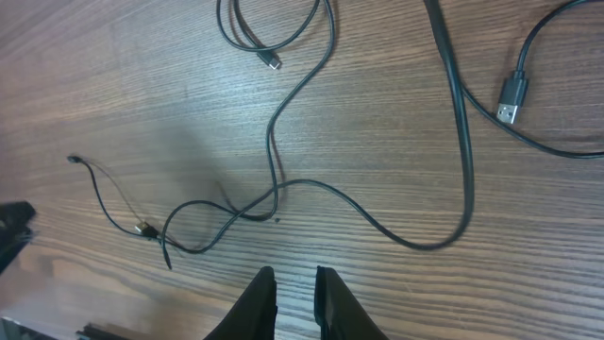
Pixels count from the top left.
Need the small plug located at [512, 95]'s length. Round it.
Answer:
About 3 centimetres
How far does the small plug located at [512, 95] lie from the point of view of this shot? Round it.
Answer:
About 20 centimetres
